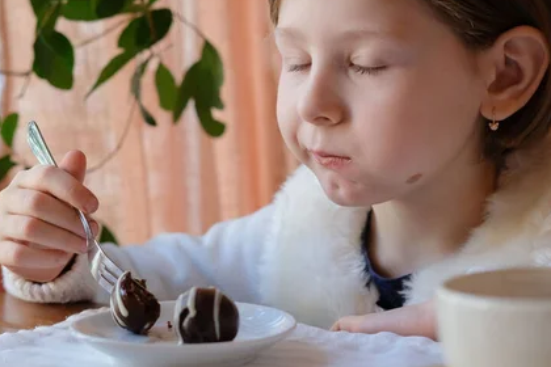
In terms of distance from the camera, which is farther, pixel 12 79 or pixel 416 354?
pixel 12 79

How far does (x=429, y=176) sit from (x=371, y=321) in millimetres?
240

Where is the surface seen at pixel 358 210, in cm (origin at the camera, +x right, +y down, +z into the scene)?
(10, 3, 116)

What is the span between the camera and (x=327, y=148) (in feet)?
3.01

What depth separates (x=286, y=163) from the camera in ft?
7.52

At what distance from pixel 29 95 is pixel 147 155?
34 cm

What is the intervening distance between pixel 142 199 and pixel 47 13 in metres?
0.60

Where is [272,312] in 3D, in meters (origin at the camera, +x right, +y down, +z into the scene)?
(0.00, 0.10, 0.75)

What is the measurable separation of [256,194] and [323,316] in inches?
47.3

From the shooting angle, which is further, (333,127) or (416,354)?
(333,127)

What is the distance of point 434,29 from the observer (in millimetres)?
915

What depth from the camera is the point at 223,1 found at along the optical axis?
2.14 metres

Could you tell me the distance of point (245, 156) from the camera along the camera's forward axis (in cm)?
225

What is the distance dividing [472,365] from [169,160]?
5.53 ft

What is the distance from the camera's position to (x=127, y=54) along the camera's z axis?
59.8 inches

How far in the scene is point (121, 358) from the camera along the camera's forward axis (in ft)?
2.07

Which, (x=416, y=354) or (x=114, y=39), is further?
(x=114, y=39)

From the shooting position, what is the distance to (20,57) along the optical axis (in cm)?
174

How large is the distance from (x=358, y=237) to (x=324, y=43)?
1.11 feet

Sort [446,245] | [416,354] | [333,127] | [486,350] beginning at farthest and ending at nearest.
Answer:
[446,245]
[333,127]
[416,354]
[486,350]

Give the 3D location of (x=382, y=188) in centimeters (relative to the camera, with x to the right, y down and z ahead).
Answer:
(11, 0, 95)

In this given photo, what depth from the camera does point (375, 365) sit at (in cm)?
65

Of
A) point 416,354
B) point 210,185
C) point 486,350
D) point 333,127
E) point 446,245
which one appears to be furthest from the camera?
point 210,185
